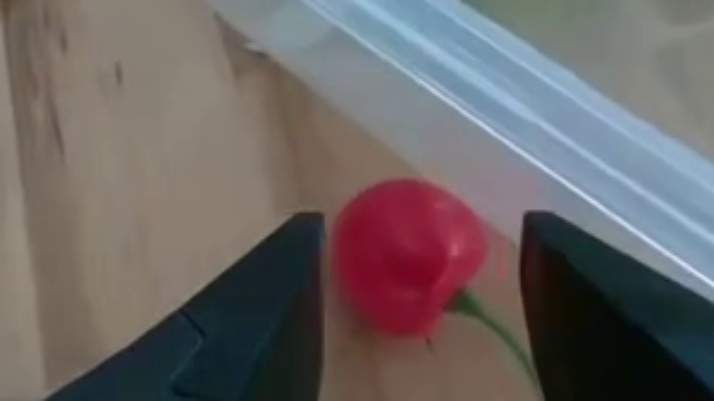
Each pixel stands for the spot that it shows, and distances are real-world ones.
How far is the spot at (617, 3) away from the spot at (101, 10)? -> 11.8cm
distance the spot at (278, 287) and the spot at (25, 122) -> 10.0cm
Depth to the spot at (101, 10), please. -> 16.9cm
Given the spot at (34, 330) and the spot at (278, 287), return the one closer to the camera. -> the spot at (278, 287)
